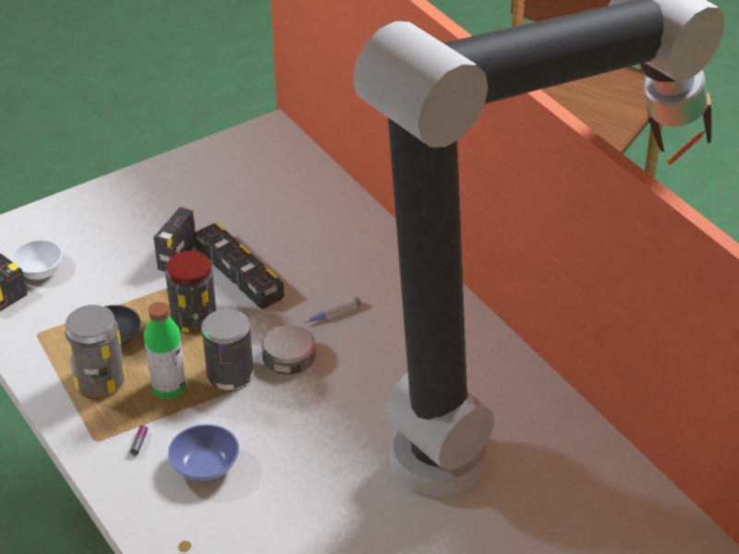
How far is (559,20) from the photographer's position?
1974mm

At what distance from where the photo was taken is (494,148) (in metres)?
2.386

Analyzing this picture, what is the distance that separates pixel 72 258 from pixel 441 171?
991 millimetres

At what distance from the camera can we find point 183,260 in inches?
98.69

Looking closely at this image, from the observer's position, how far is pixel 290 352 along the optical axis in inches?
97.27

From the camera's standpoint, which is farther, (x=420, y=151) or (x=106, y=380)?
(x=106, y=380)

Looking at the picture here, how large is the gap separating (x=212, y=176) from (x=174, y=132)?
1.475 meters

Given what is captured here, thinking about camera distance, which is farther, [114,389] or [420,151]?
[114,389]

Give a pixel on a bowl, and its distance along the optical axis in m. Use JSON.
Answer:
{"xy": [38, 258], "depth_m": 2.686}

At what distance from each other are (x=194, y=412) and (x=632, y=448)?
66.5 cm

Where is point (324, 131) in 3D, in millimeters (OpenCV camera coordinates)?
(-82, -265, 2881)

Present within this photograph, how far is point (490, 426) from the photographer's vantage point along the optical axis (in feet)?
7.451

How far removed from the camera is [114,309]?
8.444 feet

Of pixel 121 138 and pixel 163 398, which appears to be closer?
pixel 163 398

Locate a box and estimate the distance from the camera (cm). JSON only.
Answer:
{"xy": [175, 236], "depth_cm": 263.7}

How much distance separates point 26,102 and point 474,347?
227.2cm

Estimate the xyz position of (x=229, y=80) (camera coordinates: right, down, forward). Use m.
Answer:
(-0.396, -0.556, 4.480)

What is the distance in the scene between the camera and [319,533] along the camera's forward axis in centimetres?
224.7

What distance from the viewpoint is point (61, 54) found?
15.041ft
